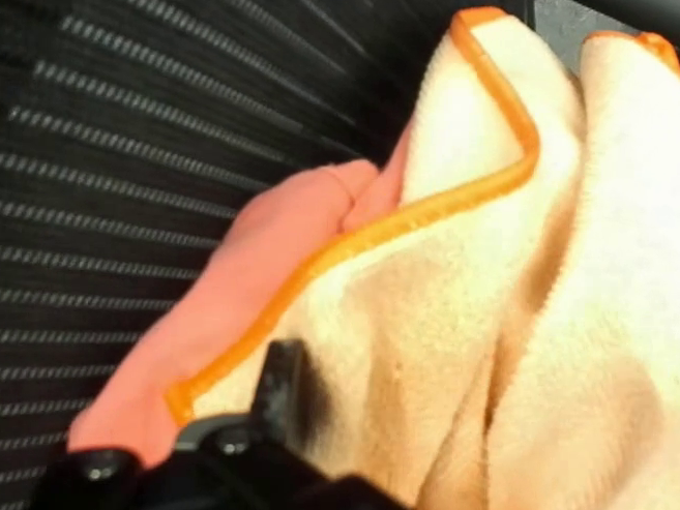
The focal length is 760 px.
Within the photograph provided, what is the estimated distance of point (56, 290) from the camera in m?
0.172

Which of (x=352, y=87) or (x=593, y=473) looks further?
(x=352, y=87)

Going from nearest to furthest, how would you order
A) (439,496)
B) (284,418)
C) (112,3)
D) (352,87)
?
1. (284,418)
2. (112,3)
3. (439,496)
4. (352,87)

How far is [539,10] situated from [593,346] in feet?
3.054

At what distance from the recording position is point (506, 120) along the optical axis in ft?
0.676

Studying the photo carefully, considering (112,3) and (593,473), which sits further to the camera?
(593,473)

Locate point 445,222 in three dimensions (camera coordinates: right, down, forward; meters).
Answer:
(0.025, -0.008, 0.179)

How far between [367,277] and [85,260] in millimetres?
64

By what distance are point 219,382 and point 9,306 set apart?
0.048 meters

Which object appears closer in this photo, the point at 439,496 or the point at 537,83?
the point at 439,496

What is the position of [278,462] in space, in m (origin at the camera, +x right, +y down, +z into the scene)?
(-0.009, 0.030, 0.110)

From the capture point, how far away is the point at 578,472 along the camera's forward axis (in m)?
0.180

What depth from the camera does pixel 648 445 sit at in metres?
0.180

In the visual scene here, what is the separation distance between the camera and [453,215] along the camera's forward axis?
0.181m

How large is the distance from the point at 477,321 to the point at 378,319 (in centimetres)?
2.5

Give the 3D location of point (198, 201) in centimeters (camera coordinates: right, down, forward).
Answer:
(-3.6, -1.4, 19.4)

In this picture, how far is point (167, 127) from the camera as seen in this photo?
17.3 centimetres

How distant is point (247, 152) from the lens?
200 millimetres

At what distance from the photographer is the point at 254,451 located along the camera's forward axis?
0.372 ft

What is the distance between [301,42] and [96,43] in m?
0.060

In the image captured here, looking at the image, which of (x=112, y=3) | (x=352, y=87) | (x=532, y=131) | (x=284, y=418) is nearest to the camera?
(x=284, y=418)

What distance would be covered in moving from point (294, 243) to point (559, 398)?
0.075 meters

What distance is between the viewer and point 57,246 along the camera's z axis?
16.6 centimetres
